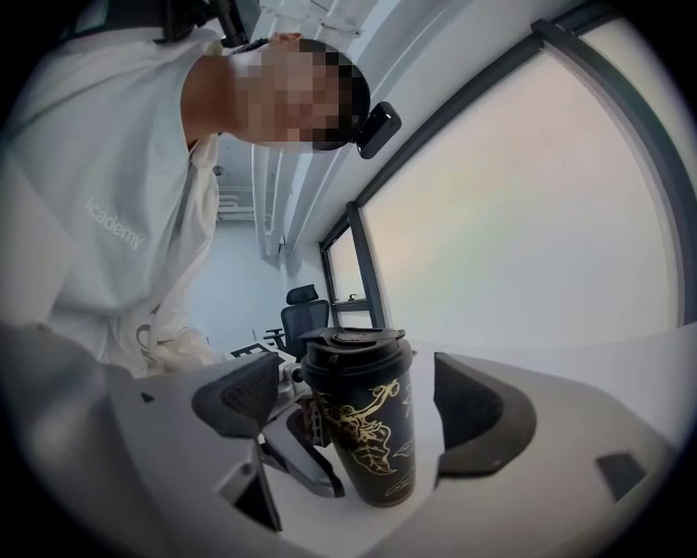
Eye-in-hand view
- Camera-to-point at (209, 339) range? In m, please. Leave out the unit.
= 2.26
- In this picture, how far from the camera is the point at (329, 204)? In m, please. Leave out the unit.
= 1.47
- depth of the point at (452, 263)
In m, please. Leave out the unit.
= 0.80
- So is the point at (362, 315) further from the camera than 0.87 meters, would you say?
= yep
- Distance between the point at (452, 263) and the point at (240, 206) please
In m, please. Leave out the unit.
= 3.50
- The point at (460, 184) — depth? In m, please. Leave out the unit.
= 0.70
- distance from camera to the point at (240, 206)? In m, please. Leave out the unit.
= 2.70
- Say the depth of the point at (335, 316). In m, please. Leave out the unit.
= 2.24
